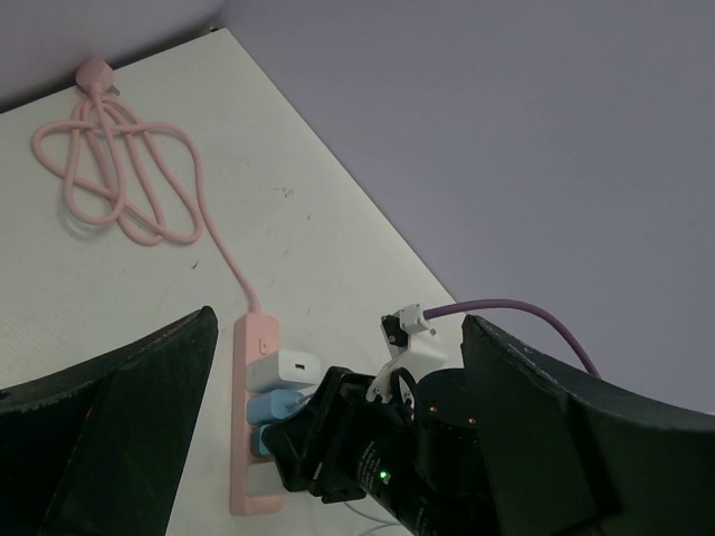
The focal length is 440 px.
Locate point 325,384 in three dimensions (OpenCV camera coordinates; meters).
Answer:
(-0.024, 0.089, 0.341)

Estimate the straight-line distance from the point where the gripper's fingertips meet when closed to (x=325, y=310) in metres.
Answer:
0.47

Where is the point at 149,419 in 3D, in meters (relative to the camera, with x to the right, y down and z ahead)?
(-0.049, 0.035, 0.102)

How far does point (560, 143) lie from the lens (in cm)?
66.1

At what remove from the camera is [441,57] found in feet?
2.09

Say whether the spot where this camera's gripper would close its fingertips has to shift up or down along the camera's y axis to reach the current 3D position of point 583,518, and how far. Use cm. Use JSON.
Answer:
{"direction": "down", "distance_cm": 2.4}

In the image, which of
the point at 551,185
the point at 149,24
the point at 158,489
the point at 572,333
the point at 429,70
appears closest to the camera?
the point at 158,489

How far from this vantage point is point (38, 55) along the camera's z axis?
39.1cm

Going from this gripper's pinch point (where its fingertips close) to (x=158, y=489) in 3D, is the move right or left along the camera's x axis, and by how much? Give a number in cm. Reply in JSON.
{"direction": "left", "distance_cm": 4.3}

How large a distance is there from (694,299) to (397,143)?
58.6 cm

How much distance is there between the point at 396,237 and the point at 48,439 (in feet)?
2.56

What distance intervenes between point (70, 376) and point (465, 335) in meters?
0.11

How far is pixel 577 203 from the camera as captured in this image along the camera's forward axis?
28.00 inches

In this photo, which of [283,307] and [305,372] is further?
[283,307]

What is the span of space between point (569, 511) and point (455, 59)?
2.186 ft

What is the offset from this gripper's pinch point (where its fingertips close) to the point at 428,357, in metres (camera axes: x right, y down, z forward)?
(0.062, 0.050, 0.191)

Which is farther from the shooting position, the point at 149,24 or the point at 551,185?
the point at 551,185

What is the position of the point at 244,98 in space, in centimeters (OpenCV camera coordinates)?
(-17.1, -26.3, 66.6)

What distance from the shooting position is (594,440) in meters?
0.07

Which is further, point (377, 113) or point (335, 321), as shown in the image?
point (377, 113)

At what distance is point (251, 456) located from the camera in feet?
1.38

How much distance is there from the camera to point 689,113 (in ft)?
1.92

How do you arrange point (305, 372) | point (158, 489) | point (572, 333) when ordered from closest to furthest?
1. point (158, 489)
2. point (305, 372)
3. point (572, 333)

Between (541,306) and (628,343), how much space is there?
0.613 ft

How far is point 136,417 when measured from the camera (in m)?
0.10

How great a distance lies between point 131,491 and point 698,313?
0.95 m

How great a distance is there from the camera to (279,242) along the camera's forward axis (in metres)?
0.60
